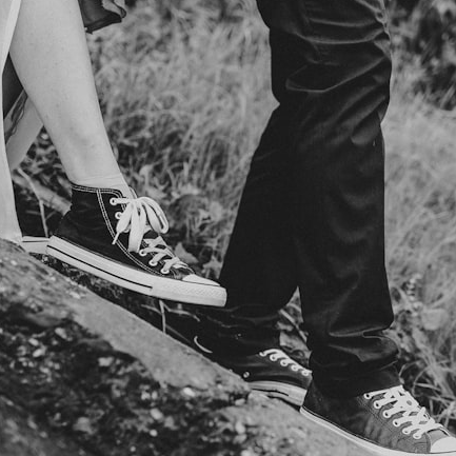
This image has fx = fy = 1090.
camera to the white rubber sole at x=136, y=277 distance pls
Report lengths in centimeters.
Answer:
about 144.8 cm
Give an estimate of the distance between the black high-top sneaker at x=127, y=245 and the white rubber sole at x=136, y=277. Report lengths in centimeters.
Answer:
about 4.7 cm
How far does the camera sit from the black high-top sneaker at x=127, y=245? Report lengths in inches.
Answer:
about 57.5 in
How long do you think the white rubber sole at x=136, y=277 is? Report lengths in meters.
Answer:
about 0.251 m
